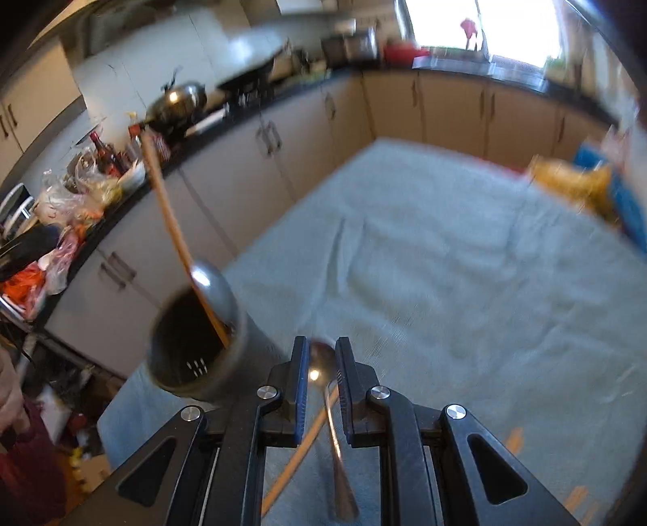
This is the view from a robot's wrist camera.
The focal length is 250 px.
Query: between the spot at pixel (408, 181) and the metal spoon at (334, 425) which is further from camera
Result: The spot at pixel (408, 181).
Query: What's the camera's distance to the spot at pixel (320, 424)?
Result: Approximately 17.5cm.
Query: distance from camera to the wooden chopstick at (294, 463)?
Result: Approximately 15.7cm.
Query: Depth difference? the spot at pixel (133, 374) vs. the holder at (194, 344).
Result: Approximately 6.9cm.
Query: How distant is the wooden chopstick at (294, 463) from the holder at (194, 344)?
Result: Approximately 12.5cm.
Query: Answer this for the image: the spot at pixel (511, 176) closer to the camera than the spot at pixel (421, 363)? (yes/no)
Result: No.
